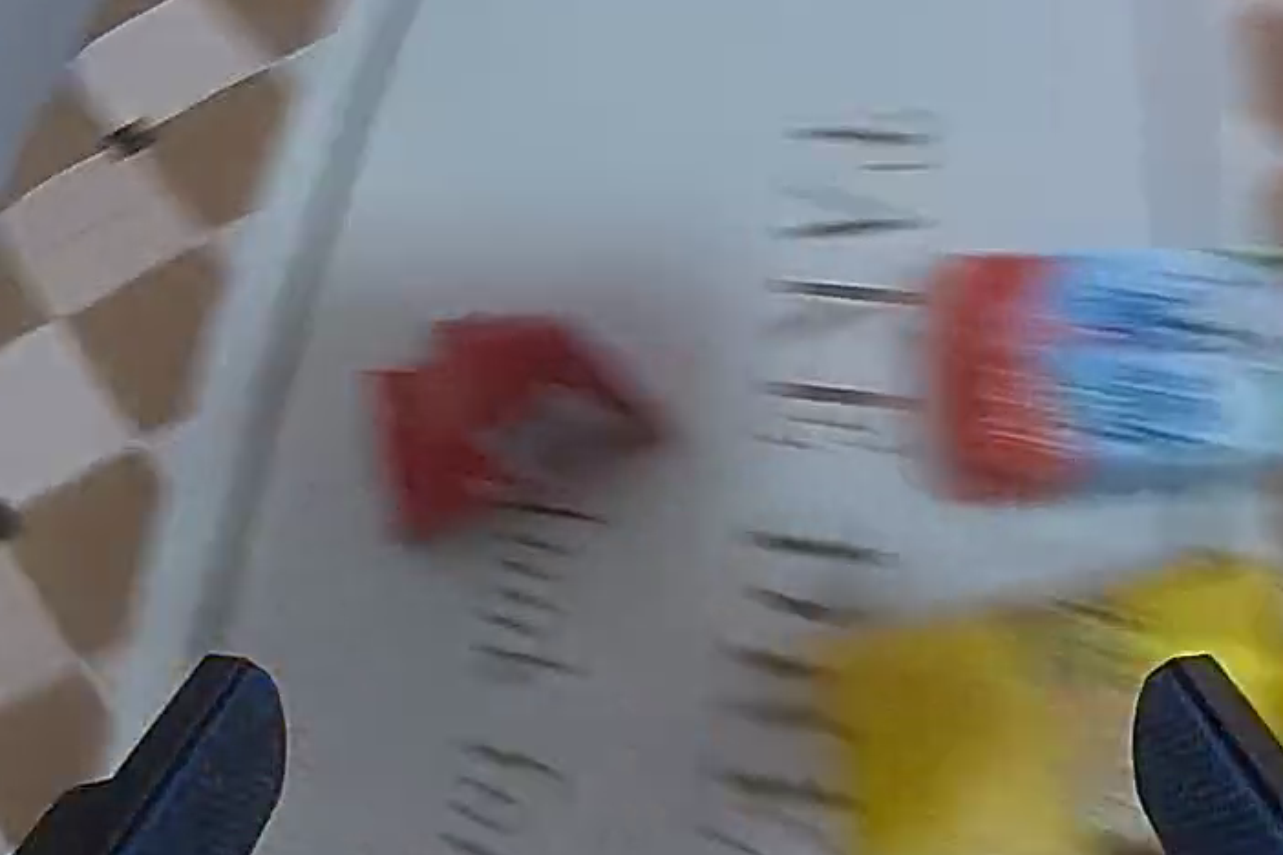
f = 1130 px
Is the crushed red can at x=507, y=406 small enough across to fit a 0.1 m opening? yes
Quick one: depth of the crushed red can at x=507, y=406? around 0.276 m
